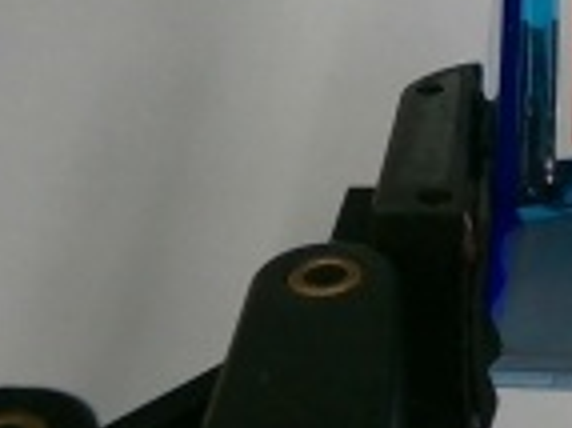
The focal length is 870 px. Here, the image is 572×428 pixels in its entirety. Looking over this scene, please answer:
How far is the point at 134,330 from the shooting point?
0.217 m

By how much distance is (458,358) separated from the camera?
8.2 centimetres

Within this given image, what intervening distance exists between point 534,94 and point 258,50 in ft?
0.542

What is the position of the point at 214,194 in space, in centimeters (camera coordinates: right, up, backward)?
(-1.6, 0.5, -22.5)

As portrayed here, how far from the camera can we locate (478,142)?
0.305ft

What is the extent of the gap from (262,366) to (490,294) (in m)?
0.032

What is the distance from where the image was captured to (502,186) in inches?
3.13

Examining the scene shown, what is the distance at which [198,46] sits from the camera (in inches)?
9.49

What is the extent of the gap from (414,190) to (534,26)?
1.9cm

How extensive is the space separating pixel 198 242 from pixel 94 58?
0.202 feet

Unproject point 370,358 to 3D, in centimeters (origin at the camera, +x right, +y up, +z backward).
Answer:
(0.6, -1.0, -6.6)

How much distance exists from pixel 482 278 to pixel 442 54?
152 mm

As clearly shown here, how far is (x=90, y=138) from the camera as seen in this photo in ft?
0.778

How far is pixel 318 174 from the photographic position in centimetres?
22.1

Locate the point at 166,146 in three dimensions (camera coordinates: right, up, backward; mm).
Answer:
(-29, 18, -232)

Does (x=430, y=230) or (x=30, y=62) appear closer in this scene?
(x=430, y=230)

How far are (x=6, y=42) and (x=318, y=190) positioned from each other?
0.318 ft

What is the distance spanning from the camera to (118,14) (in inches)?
9.81

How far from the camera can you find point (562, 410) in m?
0.190
